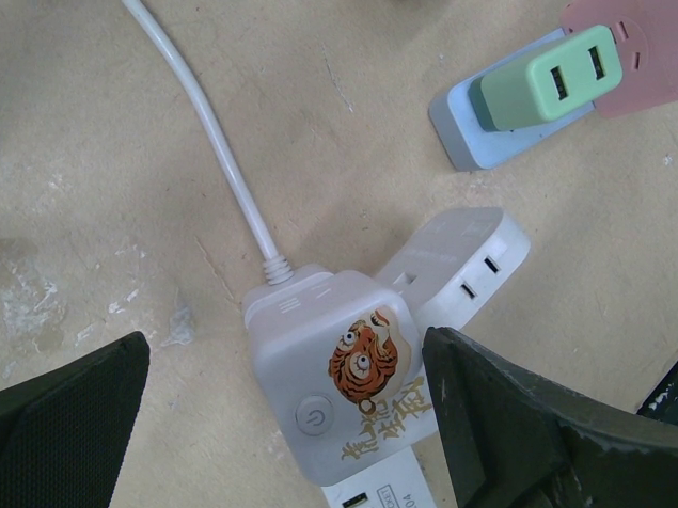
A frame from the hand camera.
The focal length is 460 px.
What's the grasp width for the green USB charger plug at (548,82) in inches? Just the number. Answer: 1.1
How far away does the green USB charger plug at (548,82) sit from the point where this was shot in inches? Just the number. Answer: 6.9
